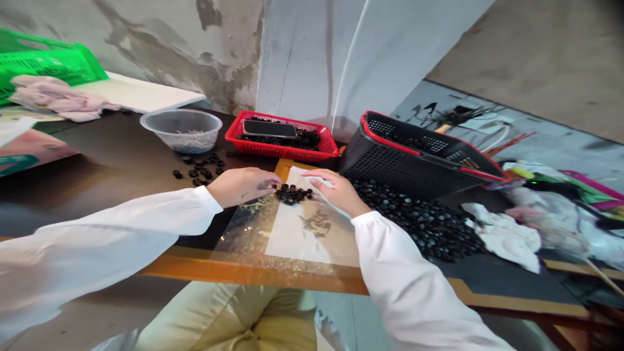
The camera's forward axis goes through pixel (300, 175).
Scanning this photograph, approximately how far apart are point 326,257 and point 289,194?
0.564ft

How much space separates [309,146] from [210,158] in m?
0.309

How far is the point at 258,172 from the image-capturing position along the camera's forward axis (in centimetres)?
26.4

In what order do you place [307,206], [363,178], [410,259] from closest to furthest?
[410,259] < [307,206] < [363,178]

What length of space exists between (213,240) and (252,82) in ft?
2.280

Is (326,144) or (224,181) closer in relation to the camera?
(224,181)

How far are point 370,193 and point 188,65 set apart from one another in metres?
0.831

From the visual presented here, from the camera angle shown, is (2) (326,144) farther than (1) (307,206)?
Yes

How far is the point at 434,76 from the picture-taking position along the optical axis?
51.0cm

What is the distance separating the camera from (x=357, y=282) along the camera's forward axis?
25.3 centimetres

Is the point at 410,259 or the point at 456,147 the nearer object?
the point at 410,259

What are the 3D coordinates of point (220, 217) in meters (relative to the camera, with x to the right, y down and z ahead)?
(-0.149, 0.105, 0.287)

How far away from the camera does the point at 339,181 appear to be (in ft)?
0.955

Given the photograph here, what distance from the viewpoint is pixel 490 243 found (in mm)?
400

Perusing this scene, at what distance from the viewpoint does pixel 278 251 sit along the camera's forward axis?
0.261 meters

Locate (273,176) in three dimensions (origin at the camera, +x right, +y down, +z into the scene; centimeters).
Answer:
(-5.2, 0.4, 29.4)

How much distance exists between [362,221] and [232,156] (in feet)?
1.220

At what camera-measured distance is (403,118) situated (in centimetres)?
64.7

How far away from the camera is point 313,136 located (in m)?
0.563

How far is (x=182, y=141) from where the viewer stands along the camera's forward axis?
0.353m

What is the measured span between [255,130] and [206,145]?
20.17 inches

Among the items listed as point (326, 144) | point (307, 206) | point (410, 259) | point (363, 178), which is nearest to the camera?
point (410, 259)

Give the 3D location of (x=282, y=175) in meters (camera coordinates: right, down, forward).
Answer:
(-0.047, 0.003, 0.415)
